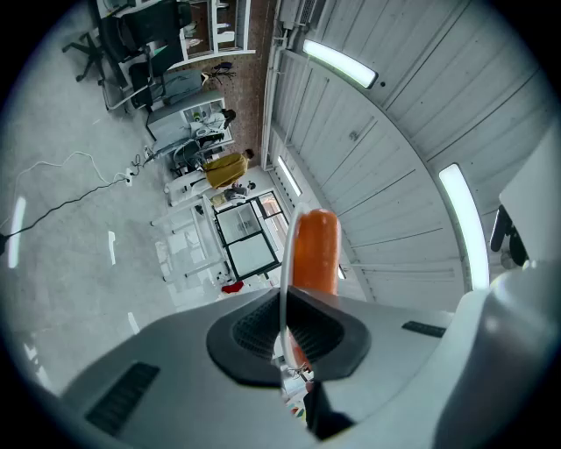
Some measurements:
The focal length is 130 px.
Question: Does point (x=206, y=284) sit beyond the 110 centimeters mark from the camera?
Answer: Yes.

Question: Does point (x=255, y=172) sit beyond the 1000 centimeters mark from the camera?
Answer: No.

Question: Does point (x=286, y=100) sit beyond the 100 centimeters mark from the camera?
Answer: Yes.

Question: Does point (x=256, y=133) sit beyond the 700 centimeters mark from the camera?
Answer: No.

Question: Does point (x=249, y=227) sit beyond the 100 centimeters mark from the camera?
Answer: Yes.

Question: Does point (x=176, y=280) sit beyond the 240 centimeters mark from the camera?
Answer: No.

